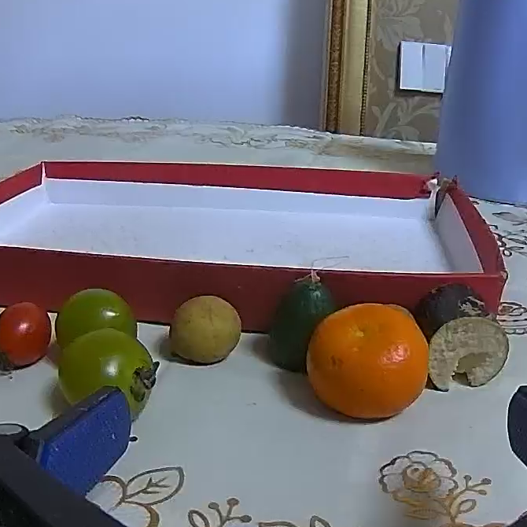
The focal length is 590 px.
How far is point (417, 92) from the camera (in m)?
1.05
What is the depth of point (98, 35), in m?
1.08
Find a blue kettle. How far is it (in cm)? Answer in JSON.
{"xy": [521, 105], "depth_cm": 49.5}
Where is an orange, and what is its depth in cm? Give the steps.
Pixel: (367, 353)
Edge pixels: (307, 361), (427, 361)
Apparent span = 427 - 307 = 120 px
Physical span ~ 4.4 cm
Depth = focal length * physical span / apparent span = 590 * 4.4 / 120 = 21.6 cm
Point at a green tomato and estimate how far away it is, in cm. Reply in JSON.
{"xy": [88, 311], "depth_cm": 21.8}
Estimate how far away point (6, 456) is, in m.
0.08
